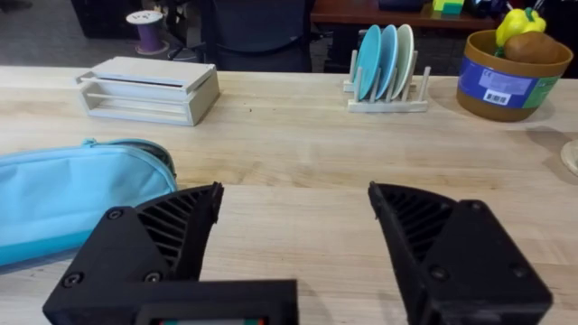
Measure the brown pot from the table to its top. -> 0.10 metres
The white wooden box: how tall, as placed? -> 0.05 metres
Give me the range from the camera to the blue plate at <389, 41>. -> 0.46 metres
